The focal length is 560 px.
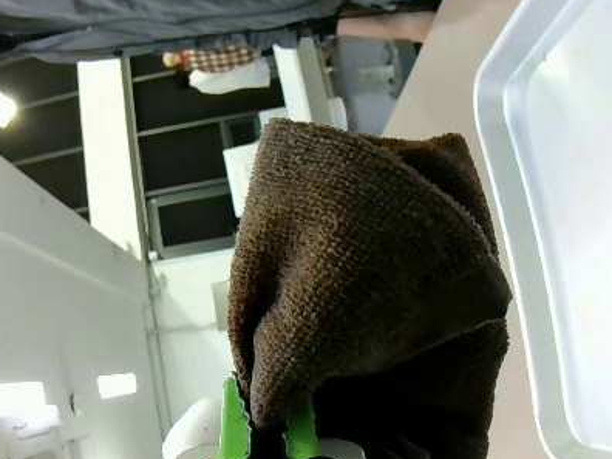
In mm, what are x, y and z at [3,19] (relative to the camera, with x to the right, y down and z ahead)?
(-342, -247, 556)

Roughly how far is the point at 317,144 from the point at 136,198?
19.192 ft

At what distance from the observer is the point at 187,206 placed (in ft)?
19.505

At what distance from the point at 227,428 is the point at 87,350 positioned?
4.207 metres

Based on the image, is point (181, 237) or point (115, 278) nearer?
point (115, 278)

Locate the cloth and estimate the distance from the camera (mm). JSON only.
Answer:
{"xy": [373, 249], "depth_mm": 114}

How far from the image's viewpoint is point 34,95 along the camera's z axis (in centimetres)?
572.3

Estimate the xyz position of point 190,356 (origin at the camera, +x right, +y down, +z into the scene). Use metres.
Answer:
(-1.193, 1.330, 5.739)

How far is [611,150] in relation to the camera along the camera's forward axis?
353 millimetres

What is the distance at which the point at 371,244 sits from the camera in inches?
4.49

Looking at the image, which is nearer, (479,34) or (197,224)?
(479,34)

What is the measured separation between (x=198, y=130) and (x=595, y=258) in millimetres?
5944

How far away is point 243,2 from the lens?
1.984ft

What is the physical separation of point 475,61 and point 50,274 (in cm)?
362.4

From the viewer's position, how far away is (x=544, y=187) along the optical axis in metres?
0.459

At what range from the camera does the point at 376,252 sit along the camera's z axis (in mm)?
114

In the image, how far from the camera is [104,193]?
5614mm

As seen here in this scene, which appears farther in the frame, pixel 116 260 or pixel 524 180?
pixel 116 260
